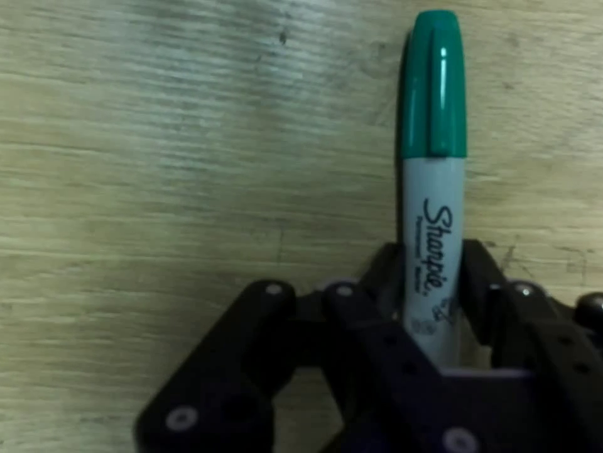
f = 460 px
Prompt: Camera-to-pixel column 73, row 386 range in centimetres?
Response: The depth is 16.0 cm.

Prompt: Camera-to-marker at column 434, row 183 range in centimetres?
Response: The depth is 15.1 cm.

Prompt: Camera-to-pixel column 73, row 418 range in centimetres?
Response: The depth is 16.0 cm.

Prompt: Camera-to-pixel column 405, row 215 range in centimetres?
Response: The depth is 15.8 cm.

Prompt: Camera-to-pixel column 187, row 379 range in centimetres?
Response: The depth is 9.2 cm.

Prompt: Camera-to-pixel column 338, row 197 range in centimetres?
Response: The depth is 16.8 cm.

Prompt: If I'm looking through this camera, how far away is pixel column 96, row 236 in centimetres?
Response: 15.9 cm.

